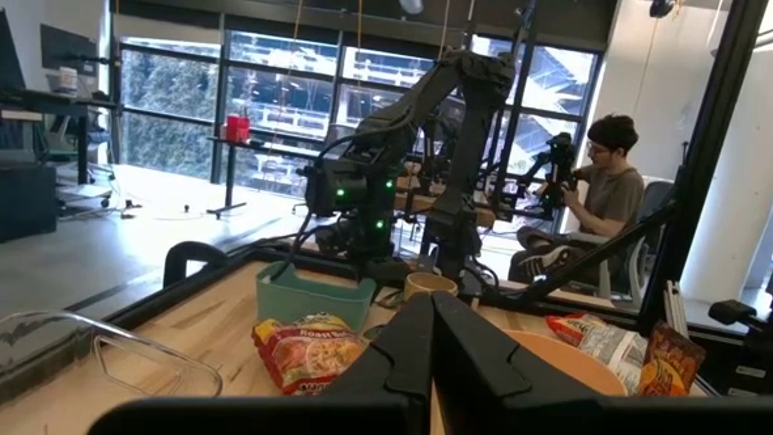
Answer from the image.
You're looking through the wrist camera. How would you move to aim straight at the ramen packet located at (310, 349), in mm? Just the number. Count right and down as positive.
-97, 192
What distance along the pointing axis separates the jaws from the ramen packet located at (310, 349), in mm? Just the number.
262
